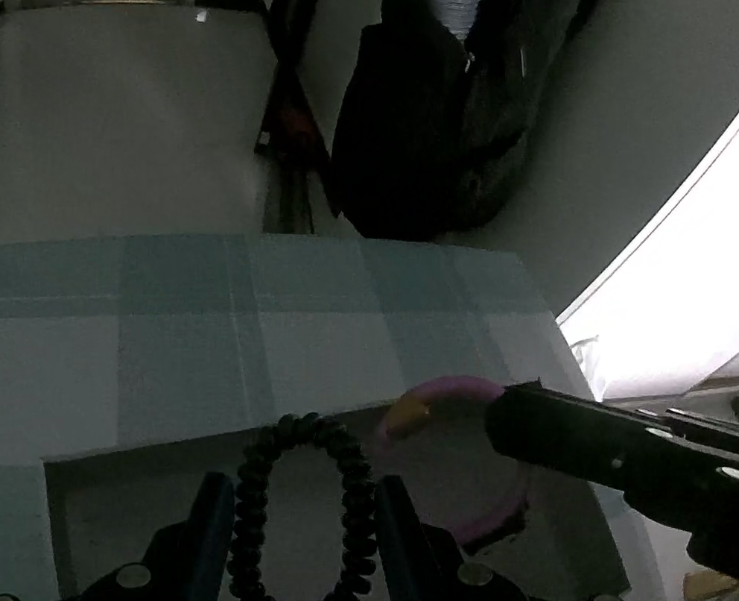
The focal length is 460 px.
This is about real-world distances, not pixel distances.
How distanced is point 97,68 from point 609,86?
4.622 feet

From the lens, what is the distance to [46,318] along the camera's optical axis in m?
0.175

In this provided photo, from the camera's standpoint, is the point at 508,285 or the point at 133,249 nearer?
the point at 133,249

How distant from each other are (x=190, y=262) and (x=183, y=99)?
1.137 m

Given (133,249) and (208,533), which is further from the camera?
(133,249)

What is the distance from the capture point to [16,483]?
0.125 m

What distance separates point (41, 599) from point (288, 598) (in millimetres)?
91

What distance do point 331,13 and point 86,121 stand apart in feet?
2.196

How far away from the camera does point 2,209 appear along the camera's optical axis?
2.224 feet

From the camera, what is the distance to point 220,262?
23.8cm

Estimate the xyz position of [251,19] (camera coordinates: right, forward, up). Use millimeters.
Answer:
(-489, 1840, 1359)

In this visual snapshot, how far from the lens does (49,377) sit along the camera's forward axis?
15.9 centimetres

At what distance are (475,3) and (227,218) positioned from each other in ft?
2.127

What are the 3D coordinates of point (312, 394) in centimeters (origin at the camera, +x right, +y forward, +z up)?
(-2.6, 20.8, -4.3)

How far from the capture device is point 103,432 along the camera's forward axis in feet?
0.511

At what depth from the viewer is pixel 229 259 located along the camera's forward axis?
241 millimetres

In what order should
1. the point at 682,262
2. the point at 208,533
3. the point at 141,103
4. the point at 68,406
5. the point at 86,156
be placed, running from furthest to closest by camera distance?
the point at 141,103 → the point at 86,156 → the point at 682,262 → the point at 68,406 → the point at 208,533

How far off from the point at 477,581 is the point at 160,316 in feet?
0.602

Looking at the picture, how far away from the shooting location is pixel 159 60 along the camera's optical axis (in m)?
1.272

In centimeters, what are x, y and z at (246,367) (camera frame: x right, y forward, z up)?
(-5.6, 20.3, -3.0)

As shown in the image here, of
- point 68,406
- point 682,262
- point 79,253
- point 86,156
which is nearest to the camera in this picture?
point 68,406

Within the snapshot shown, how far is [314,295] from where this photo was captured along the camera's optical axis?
24.7 centimetres
